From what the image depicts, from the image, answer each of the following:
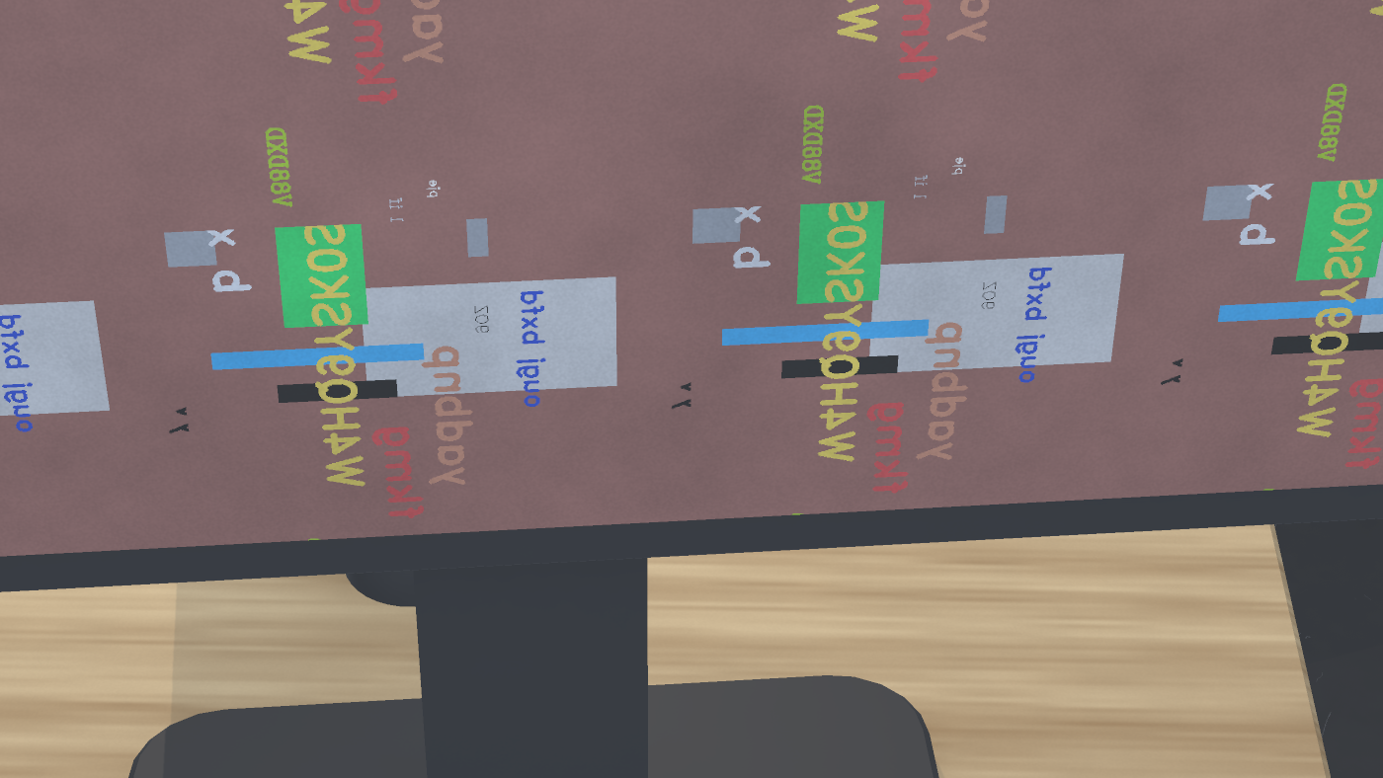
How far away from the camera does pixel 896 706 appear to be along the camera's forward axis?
807 millimetres

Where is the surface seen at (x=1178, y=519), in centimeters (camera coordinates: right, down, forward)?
(11.4, 3.1, 67.5)

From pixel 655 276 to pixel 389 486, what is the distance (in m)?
0.081

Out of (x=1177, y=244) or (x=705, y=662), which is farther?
(x=705, y=662)

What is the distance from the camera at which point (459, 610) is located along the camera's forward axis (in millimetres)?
685

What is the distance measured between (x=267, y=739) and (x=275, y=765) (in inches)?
0.42

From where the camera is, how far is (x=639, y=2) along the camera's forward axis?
0.577 metres

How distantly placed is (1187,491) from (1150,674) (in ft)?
0.571

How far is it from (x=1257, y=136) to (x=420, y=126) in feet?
0.577

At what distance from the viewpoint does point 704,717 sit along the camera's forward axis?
0.803 m

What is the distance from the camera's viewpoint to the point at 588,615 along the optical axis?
690mm

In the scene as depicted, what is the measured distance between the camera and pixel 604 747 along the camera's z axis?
2.355ft

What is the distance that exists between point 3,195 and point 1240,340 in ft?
0.884

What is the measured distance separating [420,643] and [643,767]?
71 mm

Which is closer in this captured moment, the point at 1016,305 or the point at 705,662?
the point at 1016,305

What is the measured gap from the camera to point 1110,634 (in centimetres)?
84.6

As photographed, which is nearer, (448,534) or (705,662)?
(448,534)

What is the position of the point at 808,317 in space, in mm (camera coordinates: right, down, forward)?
(25, -16, 629)

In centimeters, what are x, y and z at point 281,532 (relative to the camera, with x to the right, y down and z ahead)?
(-9.3, 3.2, 65.3)

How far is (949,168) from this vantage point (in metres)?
0.608

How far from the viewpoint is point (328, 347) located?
0.622 m
